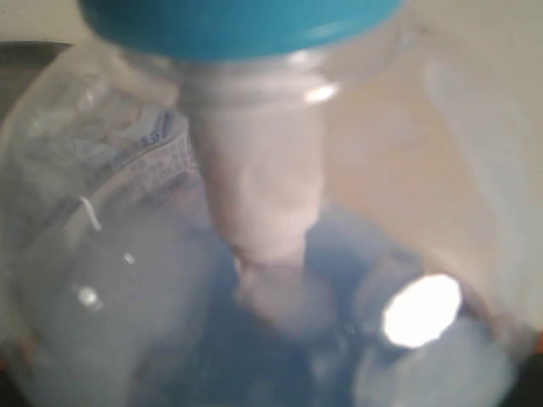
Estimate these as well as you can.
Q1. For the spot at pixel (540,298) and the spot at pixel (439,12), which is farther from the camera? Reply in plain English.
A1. Of the spot at pixel (540,298) and the spot at pixel (439,12), the more distant from the viewpoint is the spot at pixel (439,12).

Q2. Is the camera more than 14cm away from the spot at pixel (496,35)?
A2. yep

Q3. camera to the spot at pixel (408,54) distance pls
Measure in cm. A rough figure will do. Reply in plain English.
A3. From the lens, the spot at pixel (408,54) is about 39cm away.

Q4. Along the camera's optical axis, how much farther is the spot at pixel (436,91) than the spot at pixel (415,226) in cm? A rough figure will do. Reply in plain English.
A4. Depth-wise, the spot at pixel (436,91) exceeds the spot at pixel (415,226) by 10cm.

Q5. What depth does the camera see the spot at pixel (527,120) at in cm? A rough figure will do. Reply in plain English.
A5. The z-distance from the camera to the spot at pixel (527,120) is 37cm.

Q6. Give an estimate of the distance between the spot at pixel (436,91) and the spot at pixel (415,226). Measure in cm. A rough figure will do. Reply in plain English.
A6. Going straight from the spot at pixel (436,91) to the spot at pixel (415,226) covers 16cm.

